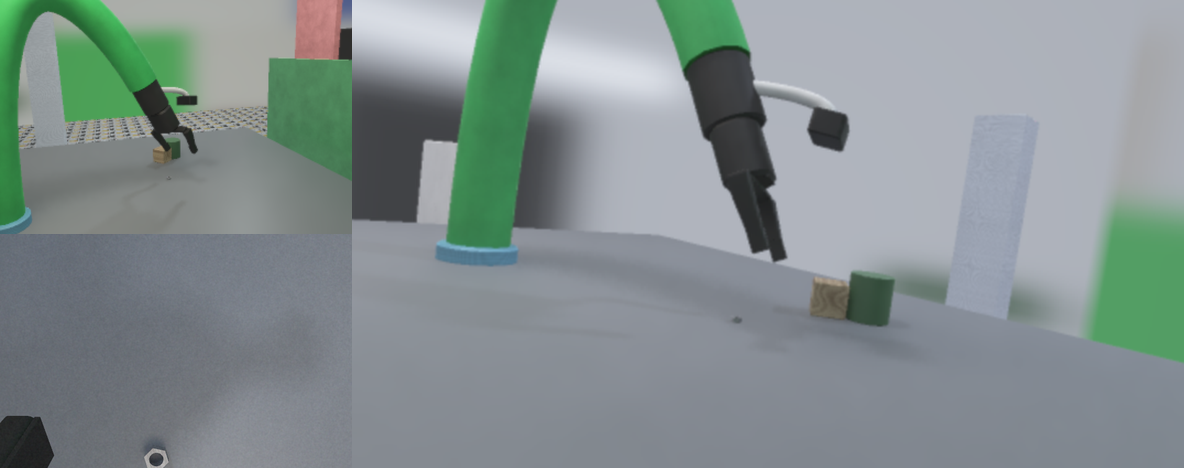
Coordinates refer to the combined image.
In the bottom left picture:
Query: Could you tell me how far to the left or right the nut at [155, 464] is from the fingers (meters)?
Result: left 0.027 meters
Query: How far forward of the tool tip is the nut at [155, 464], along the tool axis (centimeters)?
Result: 4.4 centimeters
